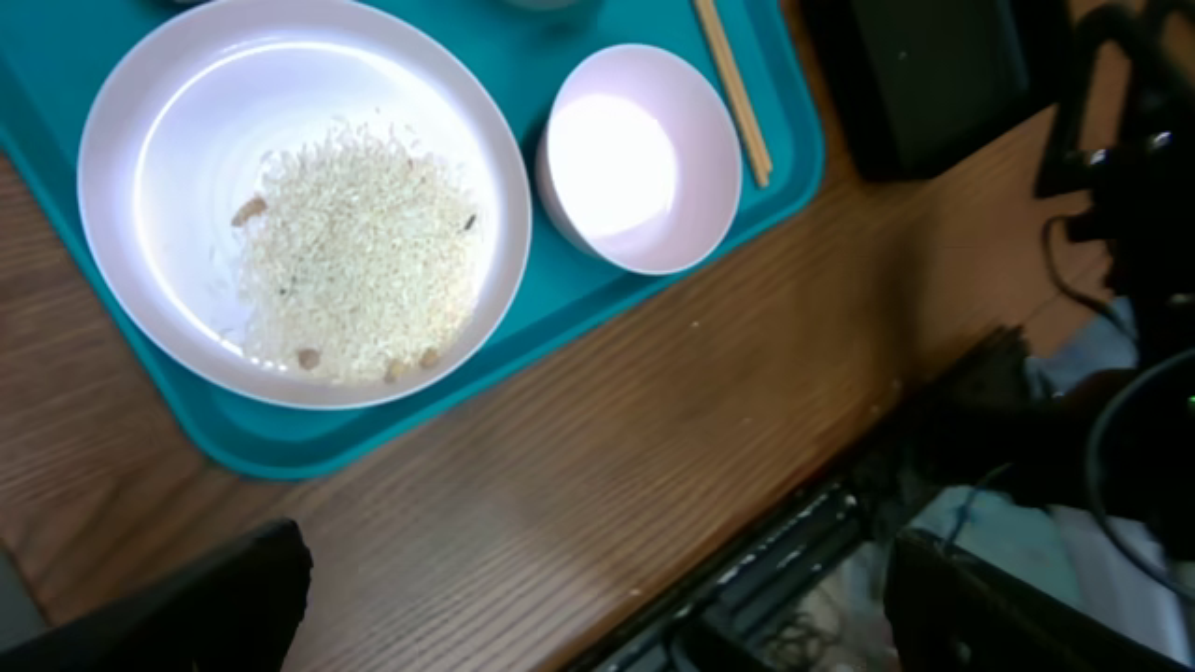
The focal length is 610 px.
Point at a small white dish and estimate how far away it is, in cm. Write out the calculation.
Location: (641, 155)
Endpoints: (601, 256), (686, 63)
Size in the image = √((686 - 601)² + (256 - 63)²) = 211 px
Real size ≈ 11.5 cm
Distance from the camera = focal length · real size / size in the image = 610 · 11.5 / 211 = 33.2 cm
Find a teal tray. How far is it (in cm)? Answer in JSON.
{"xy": [68, 38], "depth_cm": 24.3}
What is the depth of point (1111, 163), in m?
0.27
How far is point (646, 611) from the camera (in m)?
0.37
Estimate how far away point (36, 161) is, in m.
0.23
